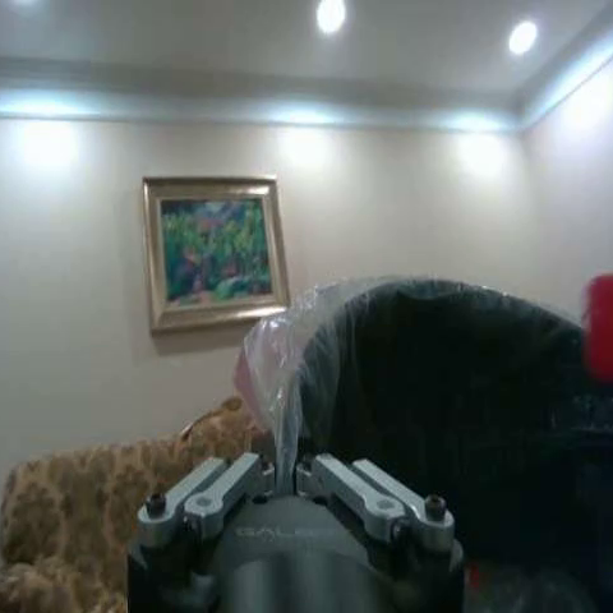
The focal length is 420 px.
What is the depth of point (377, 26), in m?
2.395
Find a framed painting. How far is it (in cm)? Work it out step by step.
Location: (217, 249)
Edges: (147, 256), (282, 246)
Apparent size = sqrt((282 - 147)^2 + (256 - 246)^2) = 135 px
Real size: about 76.4 cm
Distance from the camera = focal length * real size / apparent size = 420 * 76.4 / 135 = 237.7 cm
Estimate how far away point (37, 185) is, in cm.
213.5
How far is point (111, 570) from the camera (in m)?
1.553
